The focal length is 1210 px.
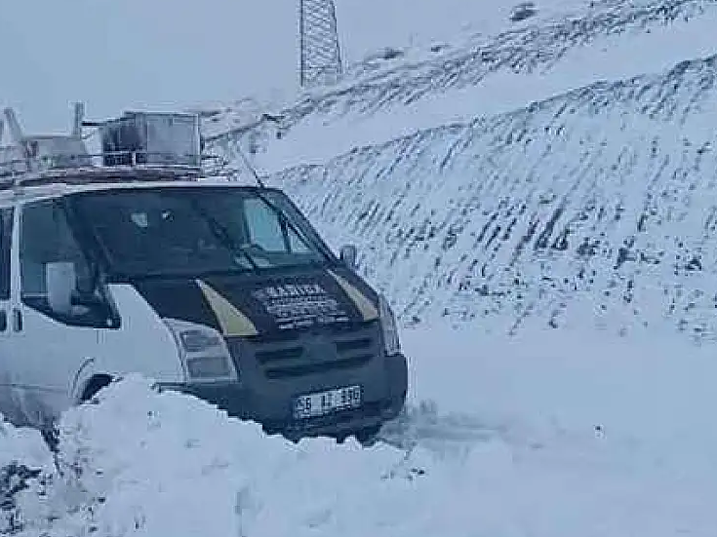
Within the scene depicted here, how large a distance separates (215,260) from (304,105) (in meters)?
21.3

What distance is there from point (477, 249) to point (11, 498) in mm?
10528

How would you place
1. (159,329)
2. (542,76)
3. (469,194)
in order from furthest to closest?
1. (542,76)
2. (469,194)
3. (159,329)

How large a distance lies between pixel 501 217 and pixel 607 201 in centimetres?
166

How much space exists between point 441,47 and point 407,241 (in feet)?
43.5

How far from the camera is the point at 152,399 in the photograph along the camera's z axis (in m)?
6.31

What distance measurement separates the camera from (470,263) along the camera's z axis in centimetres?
1595

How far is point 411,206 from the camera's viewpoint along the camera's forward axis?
18.7 meters

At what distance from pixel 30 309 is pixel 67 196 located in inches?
31.0

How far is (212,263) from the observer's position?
7924 millimetres

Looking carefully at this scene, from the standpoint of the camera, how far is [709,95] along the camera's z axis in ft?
54.6

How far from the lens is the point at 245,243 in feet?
27.2

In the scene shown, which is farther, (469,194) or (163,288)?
(469,194)

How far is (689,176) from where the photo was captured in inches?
595

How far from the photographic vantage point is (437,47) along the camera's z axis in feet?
98.5

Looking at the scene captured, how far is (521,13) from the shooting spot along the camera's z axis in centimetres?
2976

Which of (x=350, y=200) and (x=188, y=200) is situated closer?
(x=188, y=200)

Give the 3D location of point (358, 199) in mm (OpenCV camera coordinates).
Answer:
(1, -1153, 20173)

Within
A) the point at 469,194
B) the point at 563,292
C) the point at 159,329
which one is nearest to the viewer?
the point at 159,329

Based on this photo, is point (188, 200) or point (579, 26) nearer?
point (188, 200)

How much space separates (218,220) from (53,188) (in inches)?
44.3

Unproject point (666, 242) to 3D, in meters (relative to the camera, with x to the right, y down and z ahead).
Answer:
(3.62, -0.31, 14.06)

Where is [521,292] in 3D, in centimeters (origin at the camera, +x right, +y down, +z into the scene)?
(198, 30, 1464)
